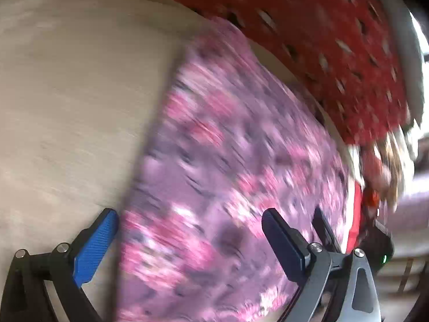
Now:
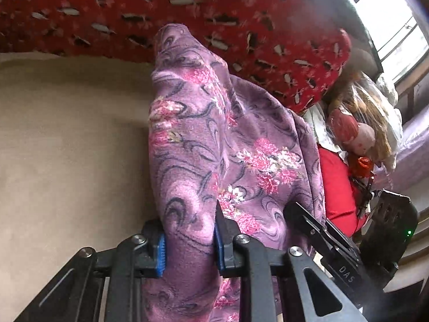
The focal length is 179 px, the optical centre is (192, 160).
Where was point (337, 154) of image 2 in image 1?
[360, 185]
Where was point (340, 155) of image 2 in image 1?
[361, 186]
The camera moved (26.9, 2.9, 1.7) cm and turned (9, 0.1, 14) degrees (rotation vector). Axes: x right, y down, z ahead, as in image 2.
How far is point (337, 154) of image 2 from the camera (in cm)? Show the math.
Same point in image 1: (360, 185)
Lens distortion: too large to triangulate
Estimated depth ≈ 57.9 cm
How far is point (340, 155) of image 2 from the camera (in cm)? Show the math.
Same point in image 1: (361, 186)
Lens distortion: too large to triangulate
Estimated depth ≈ 58.0 cm
